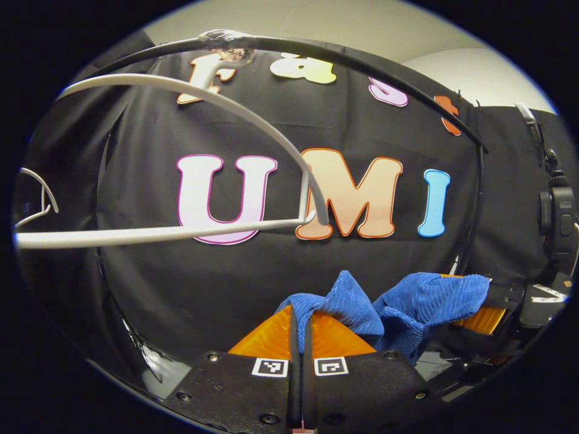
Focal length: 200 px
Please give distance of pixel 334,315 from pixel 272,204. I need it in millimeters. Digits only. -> 500
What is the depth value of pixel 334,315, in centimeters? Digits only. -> 11.8
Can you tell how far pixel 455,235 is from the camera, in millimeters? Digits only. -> 611
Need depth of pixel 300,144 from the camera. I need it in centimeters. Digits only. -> 56.2
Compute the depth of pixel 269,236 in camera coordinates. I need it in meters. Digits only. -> 0.578
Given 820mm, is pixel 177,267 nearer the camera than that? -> Yes
